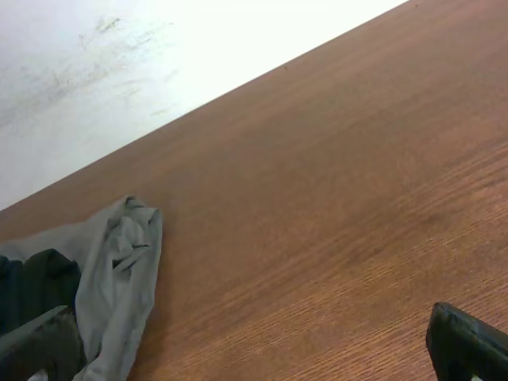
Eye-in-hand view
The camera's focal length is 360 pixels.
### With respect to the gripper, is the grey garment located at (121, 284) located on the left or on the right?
Left for the grey garment located at (121, 284).

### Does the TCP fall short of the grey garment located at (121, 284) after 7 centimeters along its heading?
yep

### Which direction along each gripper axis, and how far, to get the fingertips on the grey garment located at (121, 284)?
The gripper should go 11.5 centimeters to the left, 13.1 centimeters down and 17.2 centimeters forward.

